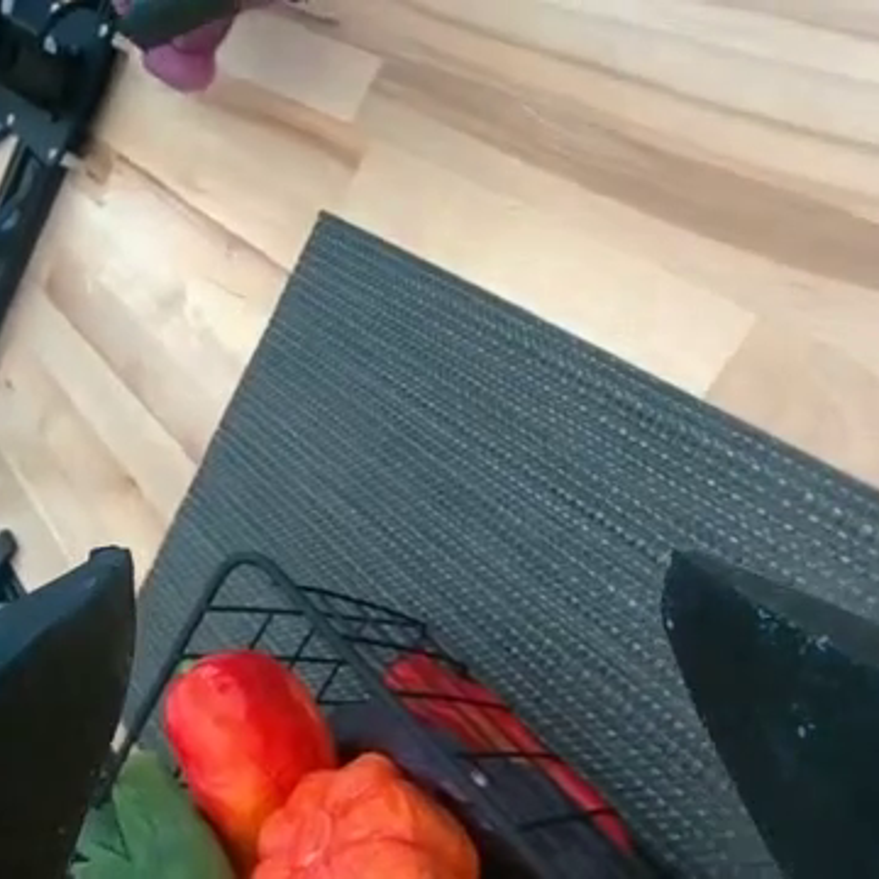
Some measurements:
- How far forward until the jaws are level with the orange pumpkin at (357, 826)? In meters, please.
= 0.105
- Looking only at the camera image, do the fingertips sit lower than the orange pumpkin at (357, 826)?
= no
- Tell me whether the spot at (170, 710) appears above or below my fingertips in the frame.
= below
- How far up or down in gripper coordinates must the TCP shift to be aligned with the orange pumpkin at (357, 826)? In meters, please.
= 0.155 down
